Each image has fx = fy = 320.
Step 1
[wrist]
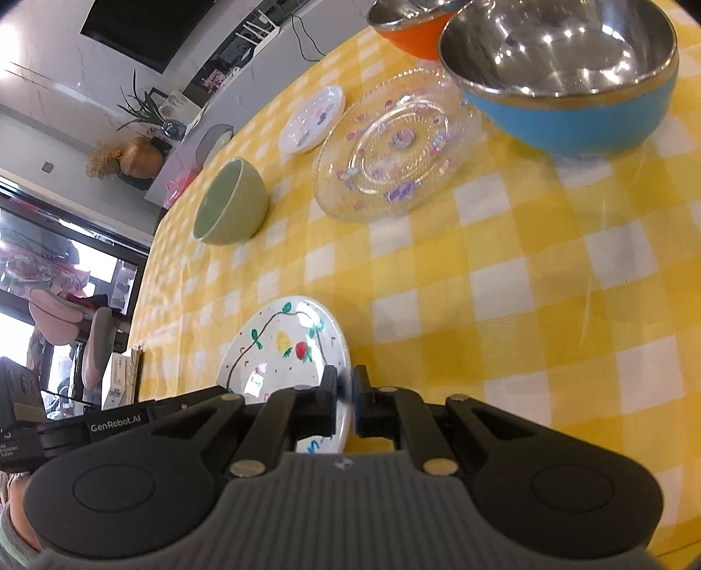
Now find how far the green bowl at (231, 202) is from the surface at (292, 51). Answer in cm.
approx 145.9 cm
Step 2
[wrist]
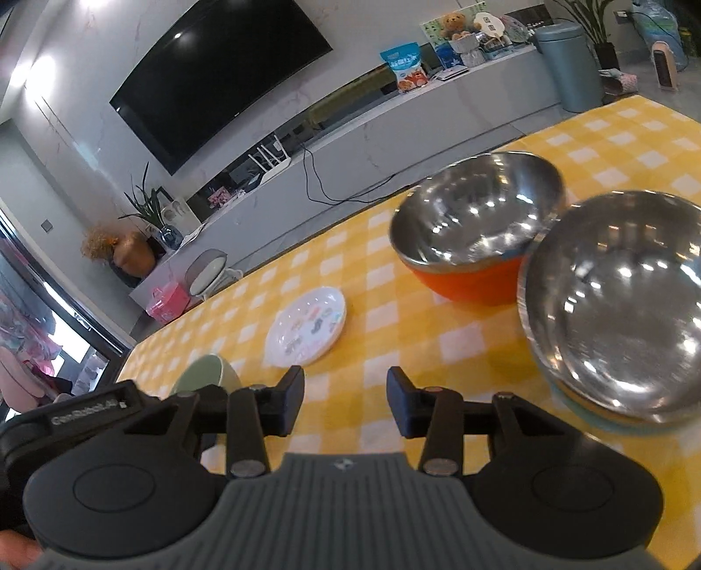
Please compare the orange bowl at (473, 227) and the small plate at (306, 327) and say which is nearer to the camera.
Pretty sure it's the orange bowl.
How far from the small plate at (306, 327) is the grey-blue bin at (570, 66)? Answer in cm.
140.9 cm
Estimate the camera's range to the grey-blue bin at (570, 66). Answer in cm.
I'd estimate 81.5 cm.
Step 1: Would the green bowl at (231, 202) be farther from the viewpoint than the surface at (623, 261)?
Yes.
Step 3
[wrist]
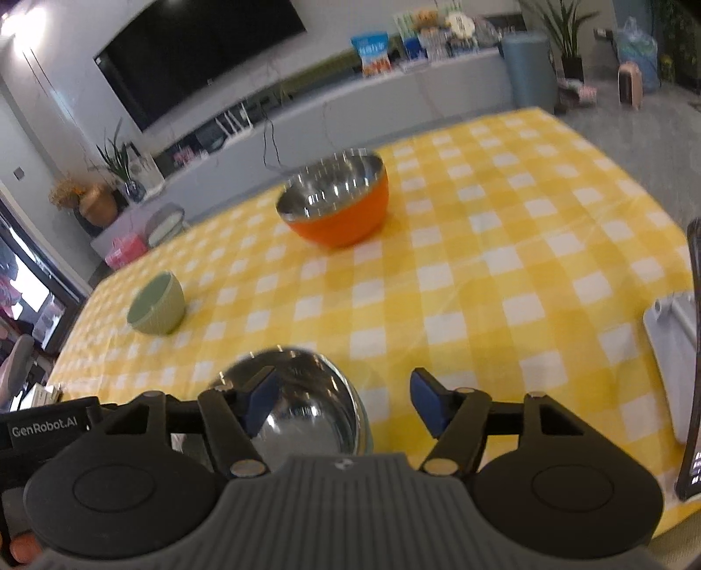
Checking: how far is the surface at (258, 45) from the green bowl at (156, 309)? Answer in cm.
It comes to 157.3 cm.
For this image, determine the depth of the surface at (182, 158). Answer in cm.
Its depth is about 181.7 cm.
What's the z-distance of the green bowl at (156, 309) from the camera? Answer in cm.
Around 35.3 cm.
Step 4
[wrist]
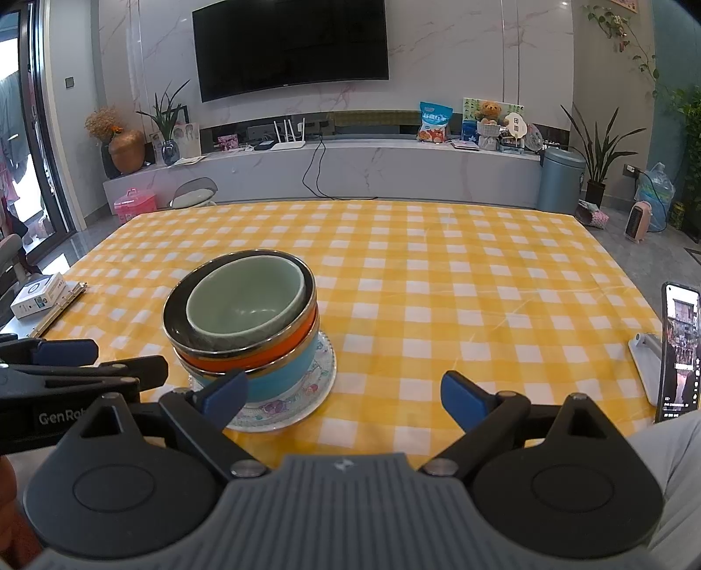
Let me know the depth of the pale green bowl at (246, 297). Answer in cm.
Around 26.4 cm.
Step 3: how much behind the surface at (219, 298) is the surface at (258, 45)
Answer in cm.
Just about 85.6 cm.
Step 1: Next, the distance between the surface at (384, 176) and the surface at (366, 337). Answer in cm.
Looks like 11.7 cm.
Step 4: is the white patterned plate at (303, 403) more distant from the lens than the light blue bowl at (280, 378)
Yes.
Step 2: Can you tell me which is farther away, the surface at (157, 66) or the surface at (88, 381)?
That's the surface at (88, 381).
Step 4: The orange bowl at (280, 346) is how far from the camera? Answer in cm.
Approximately 20.6 cm.
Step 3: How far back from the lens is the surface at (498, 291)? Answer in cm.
Roughly 23.9 cm.
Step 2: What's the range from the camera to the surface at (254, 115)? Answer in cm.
I'd say 151.2 cm.
